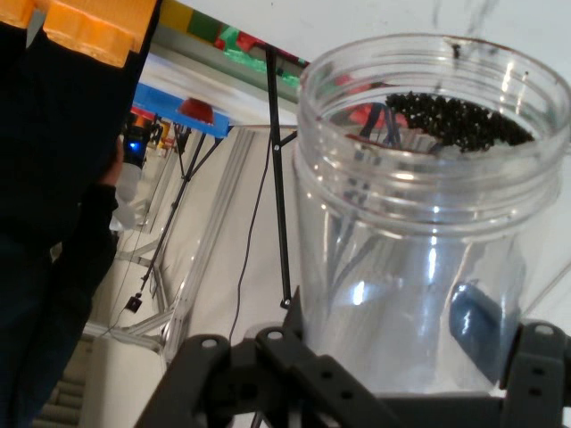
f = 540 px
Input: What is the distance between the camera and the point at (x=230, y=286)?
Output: Somewhere near 2.683 m.
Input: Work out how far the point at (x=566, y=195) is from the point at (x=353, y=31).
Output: Roughly 0.484 m in a straight line.
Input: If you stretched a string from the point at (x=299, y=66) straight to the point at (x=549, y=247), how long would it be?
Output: I'd say 0.560 m.
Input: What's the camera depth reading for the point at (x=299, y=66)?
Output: Maybe 1.069 m.
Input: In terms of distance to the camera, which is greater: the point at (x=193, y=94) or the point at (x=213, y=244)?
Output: I think the point at (x=213, y=244).
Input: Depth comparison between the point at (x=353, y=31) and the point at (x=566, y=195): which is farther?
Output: My answer is the point at (x=566, y=195).
